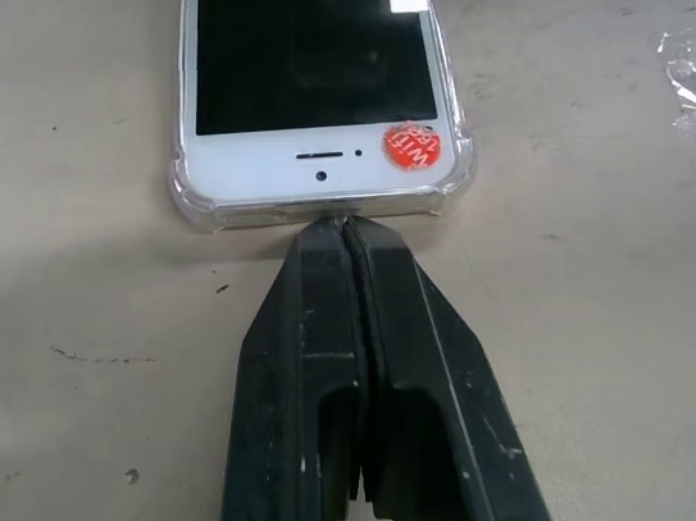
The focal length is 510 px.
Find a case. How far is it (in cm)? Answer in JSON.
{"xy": [209, 214], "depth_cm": 10.0}
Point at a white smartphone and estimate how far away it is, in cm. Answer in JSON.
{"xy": [321, 105], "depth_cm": 10.7}
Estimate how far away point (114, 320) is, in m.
0.098
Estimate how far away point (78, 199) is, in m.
0.109
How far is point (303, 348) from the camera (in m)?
0.061
